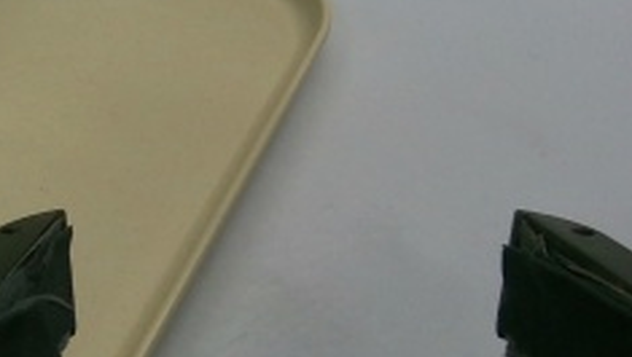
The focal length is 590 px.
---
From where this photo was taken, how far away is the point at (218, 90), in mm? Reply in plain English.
It's 201 mm away.
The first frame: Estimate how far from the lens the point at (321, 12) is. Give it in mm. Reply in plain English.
That's 216 mm.
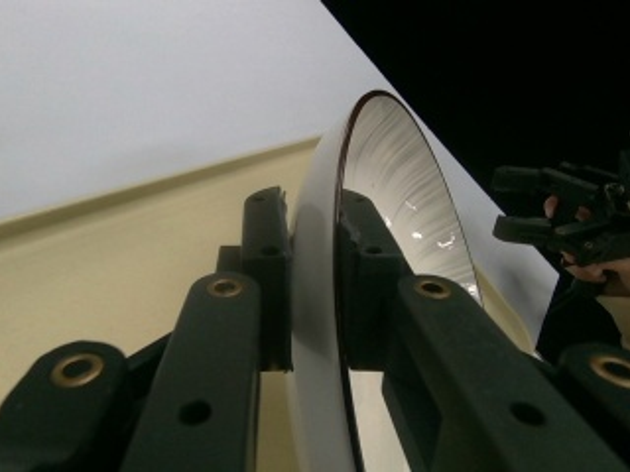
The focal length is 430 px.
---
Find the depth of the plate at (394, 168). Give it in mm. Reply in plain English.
That's 207 mm.
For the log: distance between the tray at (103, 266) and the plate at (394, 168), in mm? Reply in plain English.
My estimate is 151 mm.
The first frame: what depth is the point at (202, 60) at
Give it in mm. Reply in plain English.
Close to 207 mm.
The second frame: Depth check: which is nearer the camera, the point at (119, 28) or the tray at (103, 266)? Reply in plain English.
The tray at (103, 266) is nearer.
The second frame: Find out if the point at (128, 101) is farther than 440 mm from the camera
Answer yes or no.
No
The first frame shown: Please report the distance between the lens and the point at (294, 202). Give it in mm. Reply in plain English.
I'd estimate 184 mm.
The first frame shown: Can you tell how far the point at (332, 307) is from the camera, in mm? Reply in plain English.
Its depth is about 167 mm.
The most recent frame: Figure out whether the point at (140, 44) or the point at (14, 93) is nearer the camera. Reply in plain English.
The point at (14, 93) is nearer the lens.
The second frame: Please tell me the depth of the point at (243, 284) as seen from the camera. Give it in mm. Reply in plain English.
It's about 78 mm away.
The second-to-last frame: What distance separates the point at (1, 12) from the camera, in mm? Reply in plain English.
I'd say 205 mm.
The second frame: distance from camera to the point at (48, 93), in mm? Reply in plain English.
About 244 mm from the camera.
